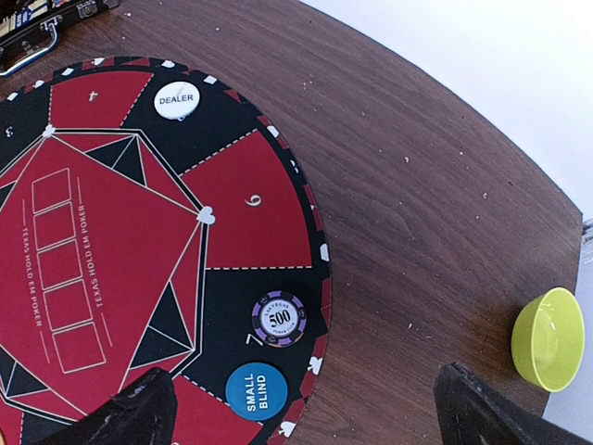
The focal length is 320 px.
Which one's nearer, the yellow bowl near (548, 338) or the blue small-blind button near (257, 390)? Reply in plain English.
Weighing the yellow bowl near (548, 338) against the blue small-blind button near (257, 390) for camera distance, the nearer is the blue small-blind button.
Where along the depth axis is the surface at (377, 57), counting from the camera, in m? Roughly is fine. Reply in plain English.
From where the picture was taken, the surface at (377, 57) is about 0.37 metres away.
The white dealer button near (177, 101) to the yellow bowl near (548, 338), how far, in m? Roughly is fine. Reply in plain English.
Measured point to point, the white dealer button near (177, 101) and the yellow bowl near (548, 338) are 0.49 metres apart.
